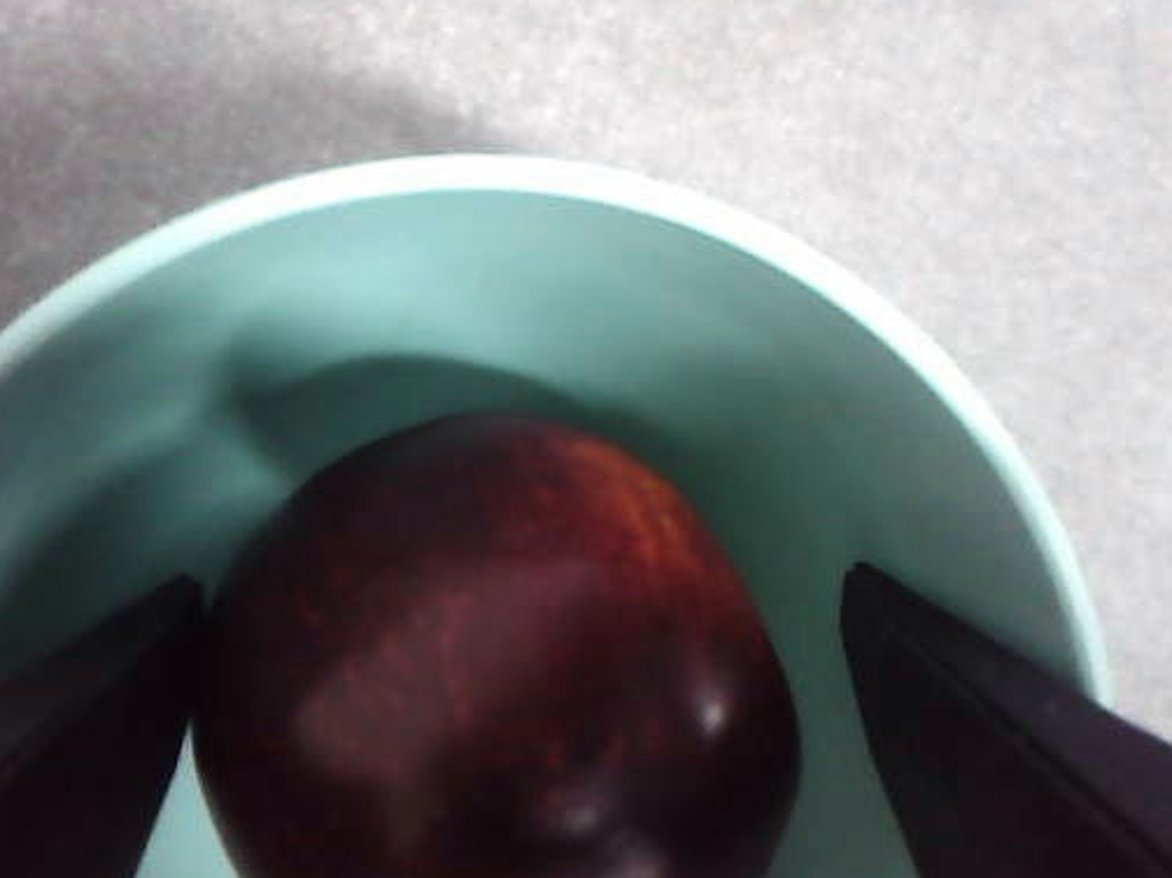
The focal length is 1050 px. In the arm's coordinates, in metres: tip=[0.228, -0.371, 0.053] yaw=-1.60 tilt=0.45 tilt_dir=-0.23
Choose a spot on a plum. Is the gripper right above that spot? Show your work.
Plum: at (499, 657)
Spot straight below the gripper: (536, 600)
Error right in the picture ≈ -0.006 m
Error up in the picture ≈ -0.001 m
Picture right, in the arm's axes = (cos(yaw), sin(yaw)) = (cos(-1.60), sin(-1.60)) = (-0.029, -1.000)
Picture up, in the arm's axes = (-sin(yaw), cos(yaw)) = (1.000, -0.029)
Move = error right × picture right + error up × picture up = -0.006 × (-0.029, -1.000) + (-0.001) × (1.000, -0.029) = (-0.001, 0.006) m
Goal = tip + move = (0.228, -0.371) + (-0.001, 0.006) = (0.227, -0.365) m
Distance to move = √((-0.001)² + 0.006²) = 0.006 m
Lined up (within 0.02 m)? 0.006 < 0.02, so yes
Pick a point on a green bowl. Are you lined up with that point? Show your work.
Green bowl: at (467, 287)
Spot straight below the gripper: (536, 600)
Error right in the picture ≈ -0.008 m
Error up in the picture ≈ 0.037 m
Picture right, in the arm's axes = (cos(yaw), sin(yaw)) = (cos(-1.60), sin(-1.60)) = (-0.029, -1.000)
Picture up, in the arm's axes = (-sin(yaw), cos(yaw)) = (1.000, -0.029)
Move = error right × picture right + error up × picture up = -0.008 × (-0.029, -1.000) + 0.037 × (1.000, -0.029) = (0.037, 0.007) m
Goal = tip + move = (0.228, -0.371) + (0.037, 0.007) = (0.265, -0.364) m
Distance to move = √(0.037² + 0.007²) = 0.038 m
Lined up (within 0.02 m)? 0.038 ≥ 0.02, so no
